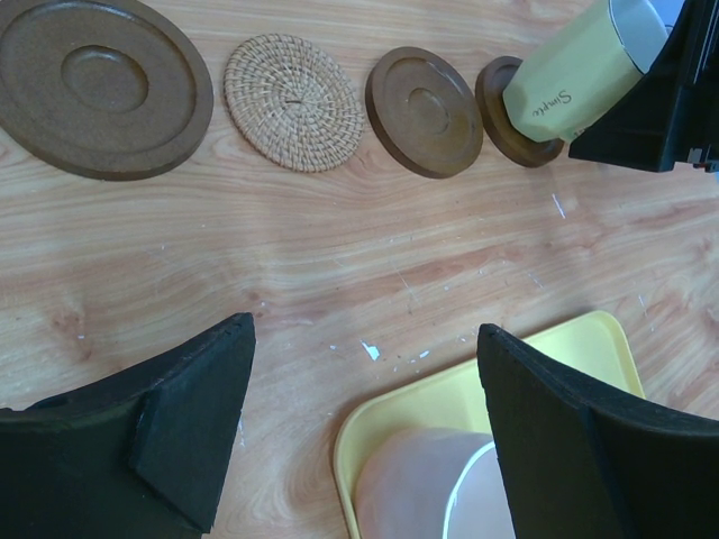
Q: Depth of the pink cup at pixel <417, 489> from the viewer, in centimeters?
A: 21
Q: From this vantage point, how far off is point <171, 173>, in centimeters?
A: 25
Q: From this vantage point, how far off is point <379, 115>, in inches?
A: 13
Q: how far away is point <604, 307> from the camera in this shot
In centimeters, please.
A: 42
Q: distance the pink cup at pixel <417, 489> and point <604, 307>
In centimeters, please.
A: 31
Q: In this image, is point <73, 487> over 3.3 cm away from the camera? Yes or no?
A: Yes
